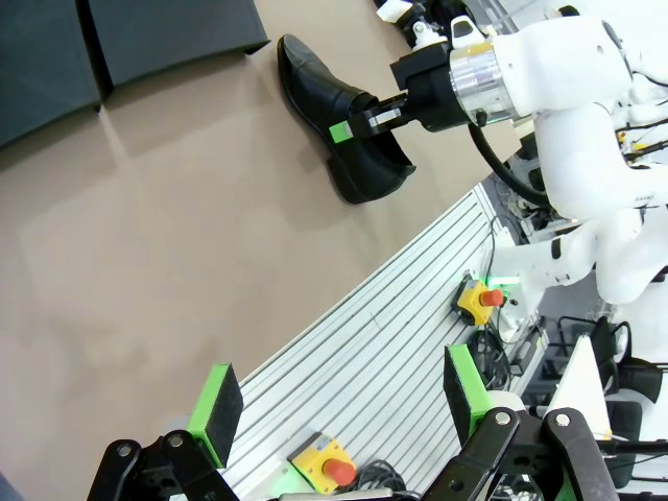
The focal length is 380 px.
Along the viewing axis, point (434, 185) lies beyond point (247, 373) by 0.237 m.
Seen from the camera, the shoe @ (318, 99) lies at a depth of 0.473 m.
The straight-line distance between point (583, 68) and the shoe @ (318, 99) is 0.328 m.
Looking through the camera, point (165, 200) is about 0.395 m away.
